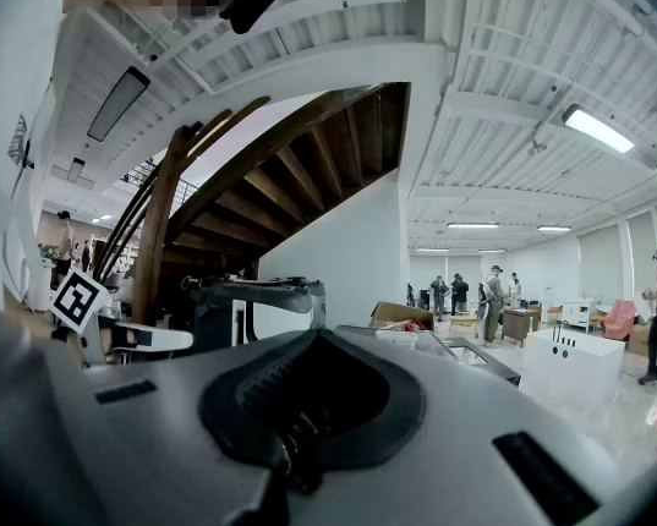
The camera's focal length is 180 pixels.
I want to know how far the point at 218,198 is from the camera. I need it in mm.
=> 1144 mm.
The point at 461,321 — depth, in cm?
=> 401.3 cm.
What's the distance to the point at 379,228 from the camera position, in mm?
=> 2049 mm.
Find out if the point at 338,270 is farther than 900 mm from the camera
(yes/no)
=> Yes.
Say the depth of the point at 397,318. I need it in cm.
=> 153.9 cm.
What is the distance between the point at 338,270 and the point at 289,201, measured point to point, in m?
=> 0.927 m.
